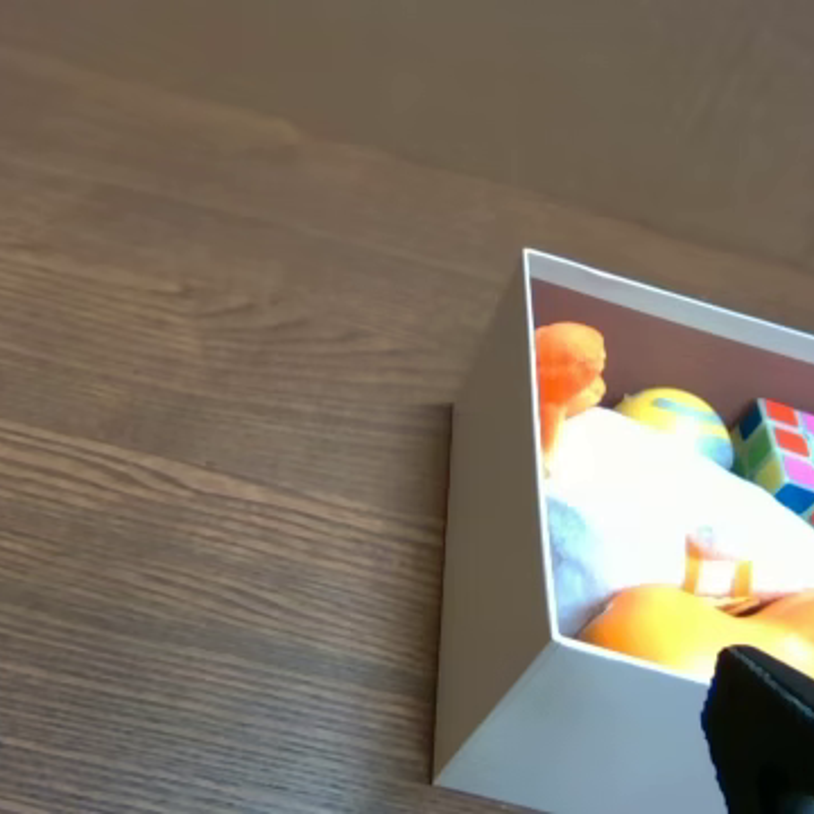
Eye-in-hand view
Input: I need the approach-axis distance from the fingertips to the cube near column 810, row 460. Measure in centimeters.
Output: 20.3 cm along the approach axis.
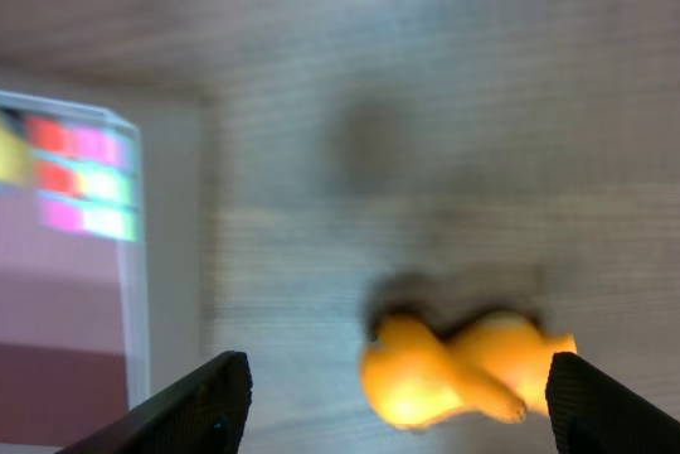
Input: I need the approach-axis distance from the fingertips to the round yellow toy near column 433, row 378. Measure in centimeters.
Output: 11.7 cm along the approach axis.
